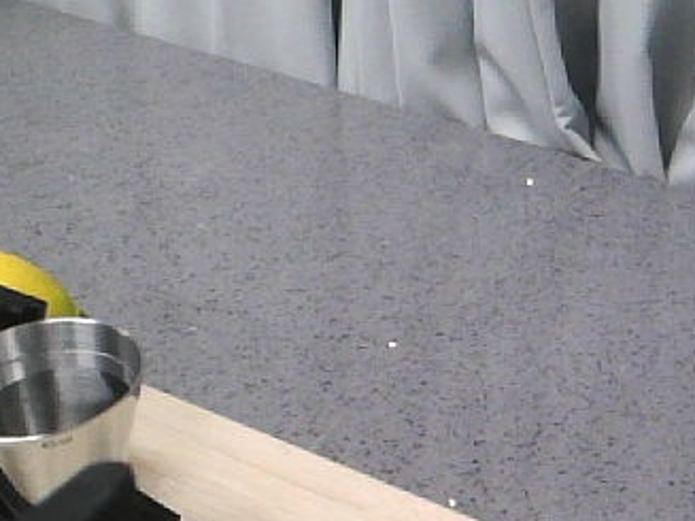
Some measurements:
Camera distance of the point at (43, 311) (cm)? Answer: 34.9 centimetres
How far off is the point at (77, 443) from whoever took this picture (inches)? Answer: 9.7 inches
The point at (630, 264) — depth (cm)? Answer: 54.6 centimetres
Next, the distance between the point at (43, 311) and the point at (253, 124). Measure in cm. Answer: 35.8 centimetres
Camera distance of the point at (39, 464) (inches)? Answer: 9.7 inches
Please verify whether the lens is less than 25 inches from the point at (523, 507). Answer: yes
